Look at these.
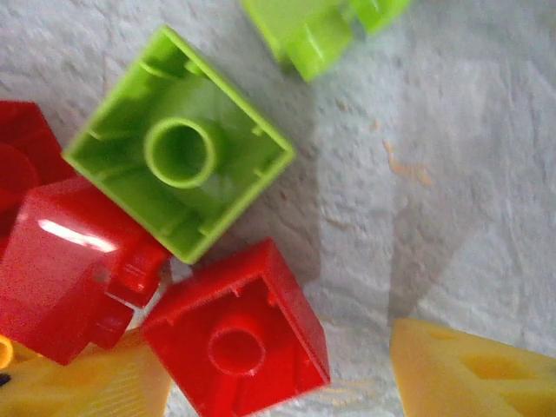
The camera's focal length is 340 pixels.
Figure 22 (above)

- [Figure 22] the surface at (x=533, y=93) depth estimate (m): 0.078
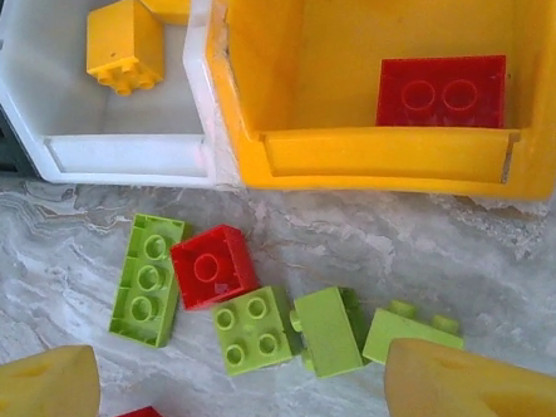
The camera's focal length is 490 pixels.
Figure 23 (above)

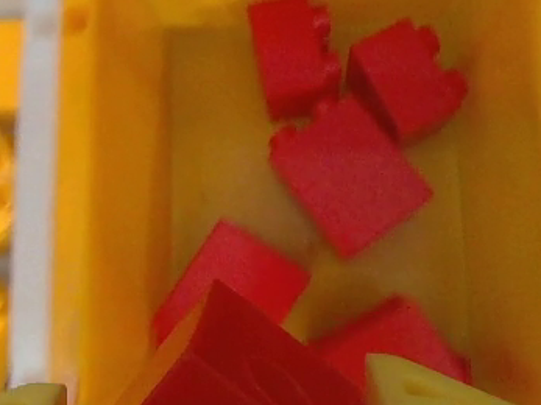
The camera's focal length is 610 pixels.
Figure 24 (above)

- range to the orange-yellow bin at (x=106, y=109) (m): 0.151
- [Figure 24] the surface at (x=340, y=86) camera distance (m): 0.205
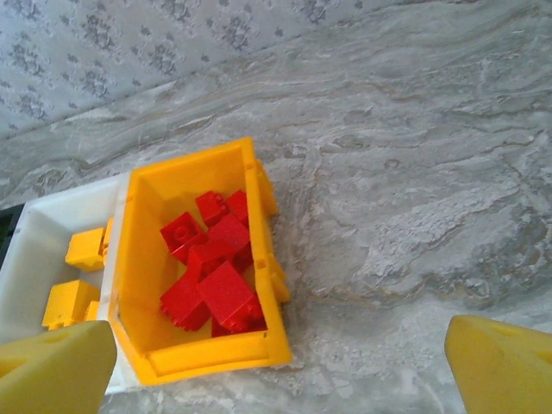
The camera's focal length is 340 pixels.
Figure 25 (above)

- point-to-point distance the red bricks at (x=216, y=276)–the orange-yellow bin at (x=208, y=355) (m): 0.057
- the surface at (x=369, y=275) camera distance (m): 0.284
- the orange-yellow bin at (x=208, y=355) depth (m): 0.246
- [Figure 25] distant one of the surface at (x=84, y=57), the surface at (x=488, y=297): surface at (x=84, y=57)
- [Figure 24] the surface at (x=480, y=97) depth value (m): 0.183
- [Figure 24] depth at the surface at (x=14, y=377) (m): 0.139
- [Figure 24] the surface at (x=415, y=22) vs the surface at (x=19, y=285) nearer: surface at (x=19, y=285)
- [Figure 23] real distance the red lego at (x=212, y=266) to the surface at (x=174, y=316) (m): 0.043
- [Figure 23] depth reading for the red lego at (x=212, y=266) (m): 0.231
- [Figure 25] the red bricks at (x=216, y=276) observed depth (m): 0.257
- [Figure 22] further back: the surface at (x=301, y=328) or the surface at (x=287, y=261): surface at (x=287, y=261)
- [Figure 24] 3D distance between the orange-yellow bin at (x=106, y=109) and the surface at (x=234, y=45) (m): 0.081
